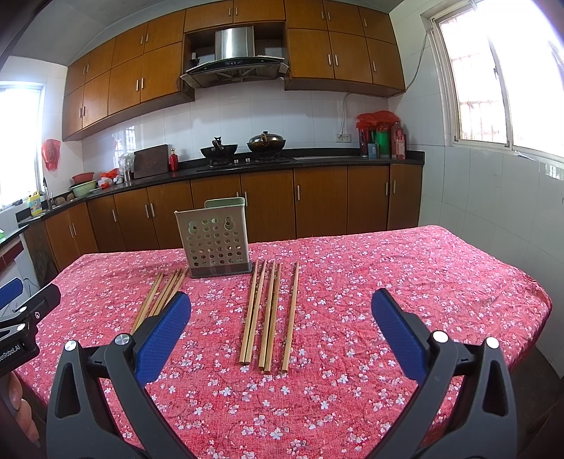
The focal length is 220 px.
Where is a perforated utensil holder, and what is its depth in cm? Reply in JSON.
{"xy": [212, 231], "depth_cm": 39.2}
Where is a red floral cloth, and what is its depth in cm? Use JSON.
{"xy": [345, 388], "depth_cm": 18.5}
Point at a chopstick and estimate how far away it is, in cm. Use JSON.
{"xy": [294, 293], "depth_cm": 35.5}
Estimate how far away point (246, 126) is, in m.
1.91
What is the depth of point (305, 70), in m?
1.45
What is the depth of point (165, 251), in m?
0.54
